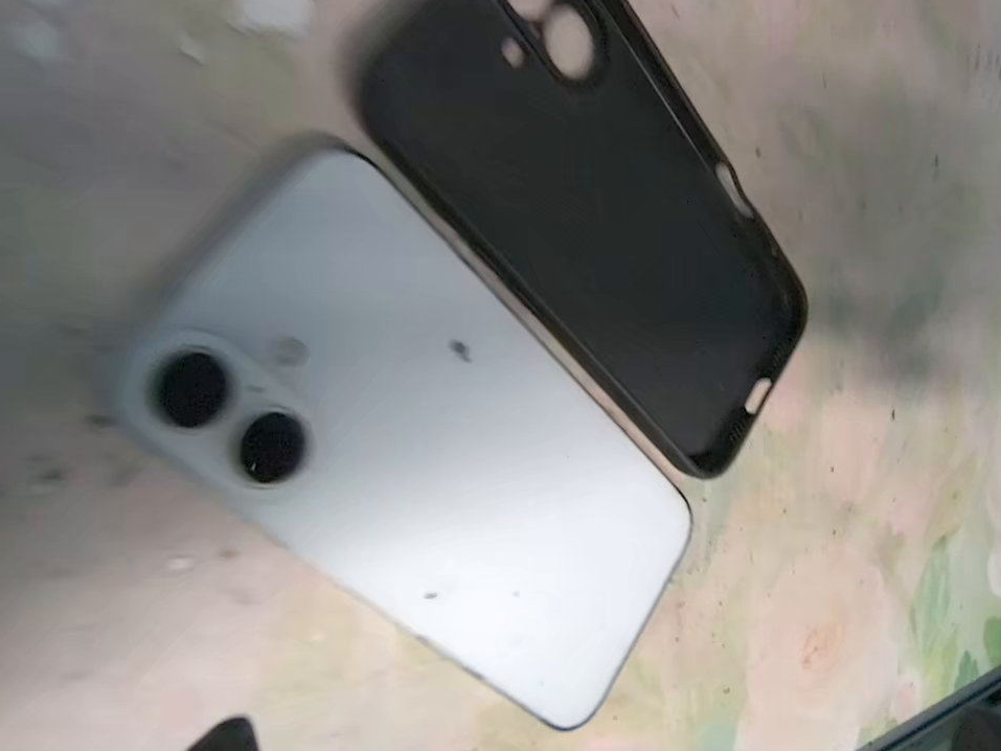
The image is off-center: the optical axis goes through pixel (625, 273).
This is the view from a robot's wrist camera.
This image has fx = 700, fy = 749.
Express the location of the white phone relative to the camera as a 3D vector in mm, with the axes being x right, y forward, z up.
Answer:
[-60, 160, -9]
